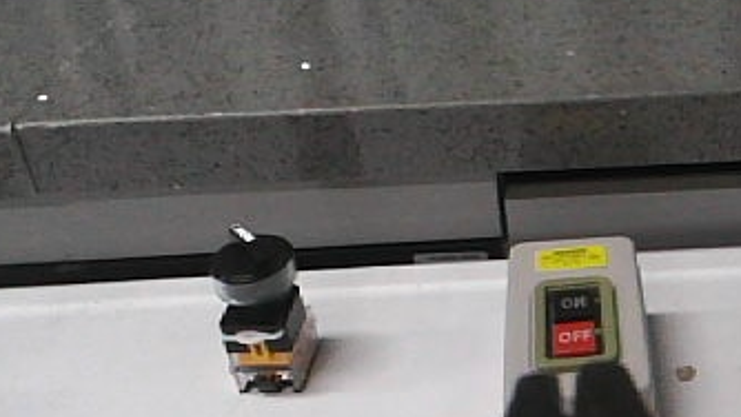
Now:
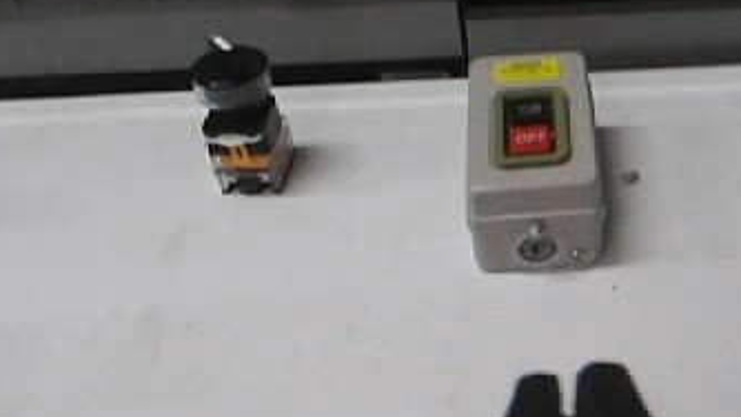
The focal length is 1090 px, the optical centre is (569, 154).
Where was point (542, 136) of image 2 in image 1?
[588, 334]
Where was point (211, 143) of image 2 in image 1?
[229, 340]
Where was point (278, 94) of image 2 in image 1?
[304, 282]
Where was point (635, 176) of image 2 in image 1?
[690, 371]
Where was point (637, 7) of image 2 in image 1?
[688, 186]
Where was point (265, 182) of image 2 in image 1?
[285, 381]
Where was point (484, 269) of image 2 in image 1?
out of view
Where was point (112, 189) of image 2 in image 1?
[121, 390]
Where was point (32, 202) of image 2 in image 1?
[35, 405]
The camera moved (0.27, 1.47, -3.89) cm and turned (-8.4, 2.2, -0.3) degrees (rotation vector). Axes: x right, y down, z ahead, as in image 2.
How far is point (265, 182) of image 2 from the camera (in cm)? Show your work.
In image 1: (285, 381)
Lens distortion: small
With the camera's turn undone = (285, 381) rotated by (8.4, -2.2, 0.3) degrees = (245, 218)
Shift in y = 218 - 182 = 36 px
Pixels from centre = 218 - 154 = 64 px
Depth = (focal length · move down - pixels from centre · move ahead) / shift = (1090 · 1.47 - 64 · (-3.89)) / 36 = (1602.3 - (-248.96)) / 36 = 1851.26 / 36 = 51.4 cm
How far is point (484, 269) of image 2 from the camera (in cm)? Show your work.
In image 1: out of view, so can't triangulate
Depth ≈ 47.8 cm
